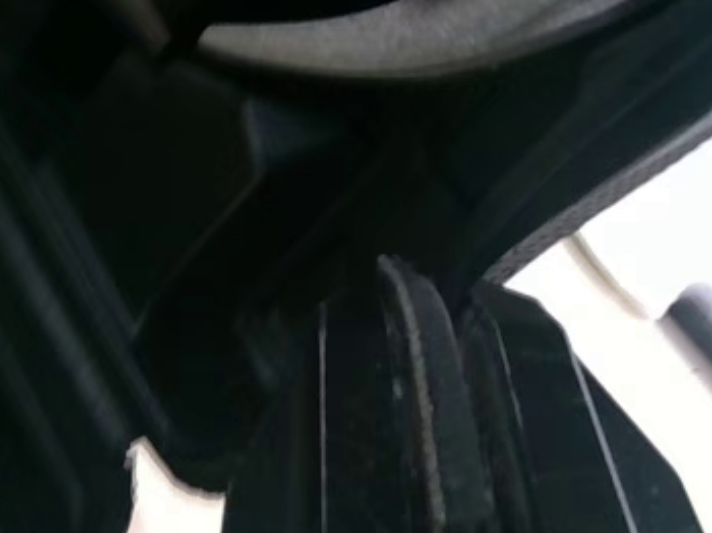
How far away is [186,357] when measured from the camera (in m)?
0.111

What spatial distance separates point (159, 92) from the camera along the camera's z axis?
0.353 ft

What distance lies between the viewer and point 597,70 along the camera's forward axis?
79 millimetres

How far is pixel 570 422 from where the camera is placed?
6.6 centimetres

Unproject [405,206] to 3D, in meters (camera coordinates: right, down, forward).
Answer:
(0.006, -0.007, 0.097)

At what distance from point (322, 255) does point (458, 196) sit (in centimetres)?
2.2

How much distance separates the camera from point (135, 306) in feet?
0.366

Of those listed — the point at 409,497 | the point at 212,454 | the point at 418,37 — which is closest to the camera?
the point at 409,497

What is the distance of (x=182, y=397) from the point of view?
11.0cm

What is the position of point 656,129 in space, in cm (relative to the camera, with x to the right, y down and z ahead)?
(2.9, -1.3, 7.7)

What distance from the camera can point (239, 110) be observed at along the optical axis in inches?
3.92

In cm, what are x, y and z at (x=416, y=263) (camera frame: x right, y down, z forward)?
(0.7, 0.0, 9.5)

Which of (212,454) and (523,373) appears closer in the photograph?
(523,373)

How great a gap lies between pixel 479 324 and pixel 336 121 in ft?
0.117

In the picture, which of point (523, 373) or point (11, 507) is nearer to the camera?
point (523, 373)

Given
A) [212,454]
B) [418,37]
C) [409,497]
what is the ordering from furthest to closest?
[212,454] > [418,37] > [409,497]

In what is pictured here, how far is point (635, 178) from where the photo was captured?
82 millimetres

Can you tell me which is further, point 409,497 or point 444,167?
point 444,167

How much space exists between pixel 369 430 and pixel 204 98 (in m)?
0.056

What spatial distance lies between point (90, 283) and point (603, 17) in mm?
77

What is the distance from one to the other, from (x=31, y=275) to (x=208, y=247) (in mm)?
32

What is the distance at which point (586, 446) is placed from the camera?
0.064 m
